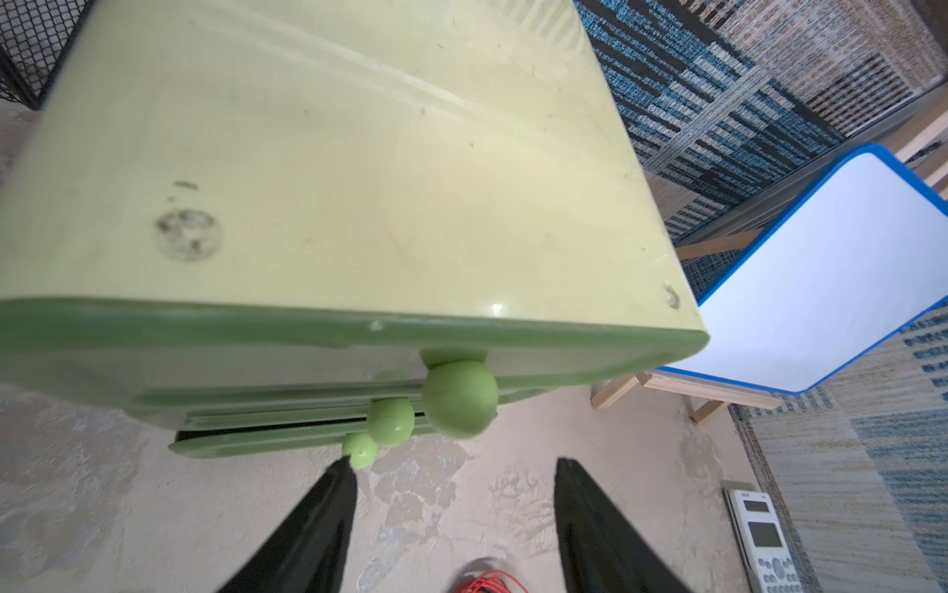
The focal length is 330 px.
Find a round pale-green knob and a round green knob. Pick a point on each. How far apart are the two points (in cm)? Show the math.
Round pale-green knob: pixel (360, 447), depth ≈ 20.6 cm
Round green knob: pixel (390, 418), depth ≈ 15.6 cm
Gap across the image ≈ 4.5 cm
Depth gap = 20.6 - 15.6 = 5.0 cm
Distance = sqrt(gap across the image^2 + depth gap^2) = sqrt(4.5^2 + 5.0^2) = 6.7 cm
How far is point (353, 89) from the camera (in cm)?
7.7
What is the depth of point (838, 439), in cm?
44.2
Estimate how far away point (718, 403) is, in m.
0.42
